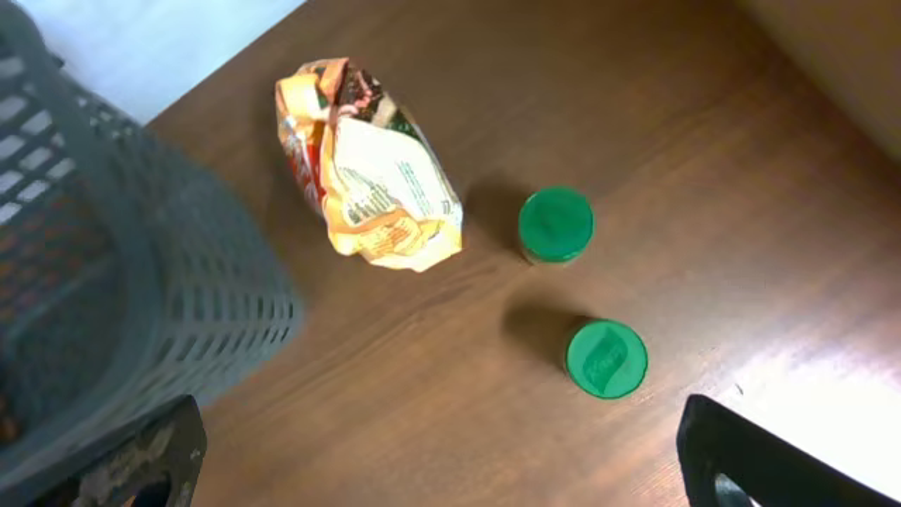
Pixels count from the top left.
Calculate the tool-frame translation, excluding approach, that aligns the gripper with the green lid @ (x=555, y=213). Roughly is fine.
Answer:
9 cm right, 7 cm down
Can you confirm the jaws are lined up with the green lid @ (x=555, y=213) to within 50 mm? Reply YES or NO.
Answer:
NO
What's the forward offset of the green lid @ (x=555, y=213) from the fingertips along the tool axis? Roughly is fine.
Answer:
31 cm
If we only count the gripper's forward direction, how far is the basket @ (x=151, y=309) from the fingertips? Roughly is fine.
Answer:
13 cm
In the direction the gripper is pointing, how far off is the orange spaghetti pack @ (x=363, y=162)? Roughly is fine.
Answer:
33 cm
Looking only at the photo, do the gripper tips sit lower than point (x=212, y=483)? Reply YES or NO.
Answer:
NO
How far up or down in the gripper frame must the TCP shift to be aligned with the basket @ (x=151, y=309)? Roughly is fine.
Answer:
5 cm down
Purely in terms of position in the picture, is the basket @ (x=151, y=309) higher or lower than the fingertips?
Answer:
higher
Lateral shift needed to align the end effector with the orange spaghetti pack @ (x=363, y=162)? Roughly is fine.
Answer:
8 cm left
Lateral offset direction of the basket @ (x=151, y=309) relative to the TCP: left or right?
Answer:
left
